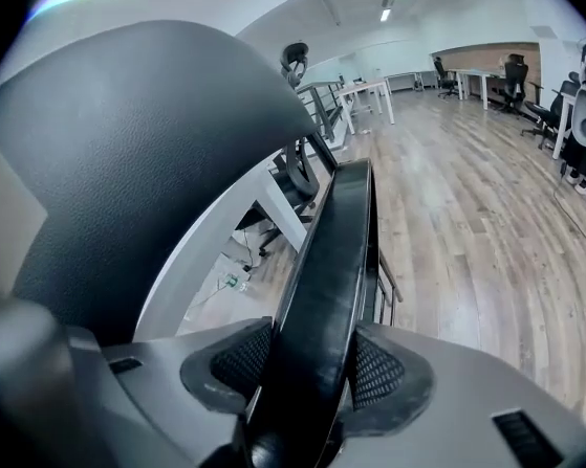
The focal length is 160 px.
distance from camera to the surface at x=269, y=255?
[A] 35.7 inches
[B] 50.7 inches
[B]
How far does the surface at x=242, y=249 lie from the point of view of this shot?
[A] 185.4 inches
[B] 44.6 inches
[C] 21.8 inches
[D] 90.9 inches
[B]
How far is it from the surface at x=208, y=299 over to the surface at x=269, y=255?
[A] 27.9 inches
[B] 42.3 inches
[A]
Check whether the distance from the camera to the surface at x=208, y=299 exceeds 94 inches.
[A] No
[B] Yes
[A]
